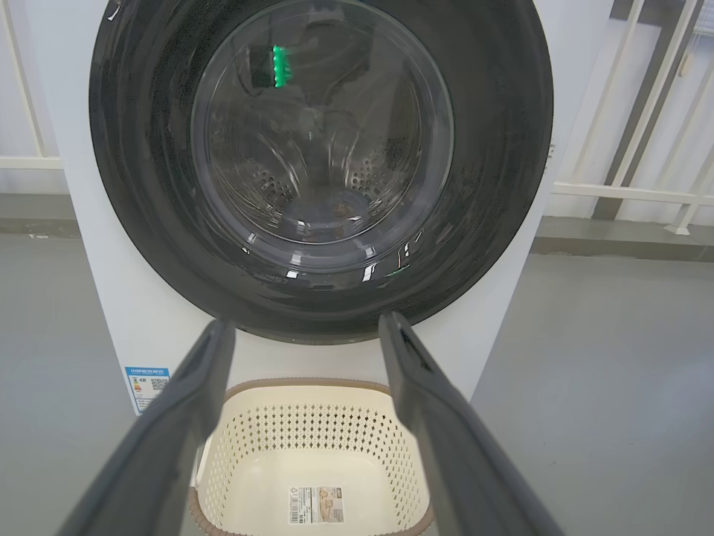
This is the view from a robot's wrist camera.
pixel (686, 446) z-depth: 0.688 m
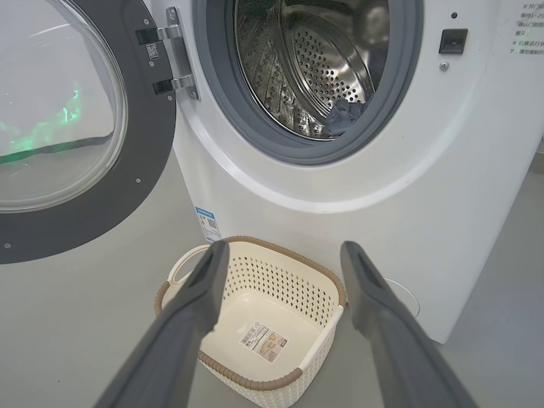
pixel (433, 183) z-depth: 0.319 m
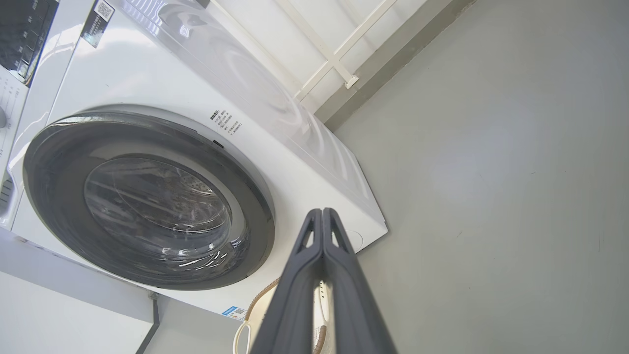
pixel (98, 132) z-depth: 0.348 m
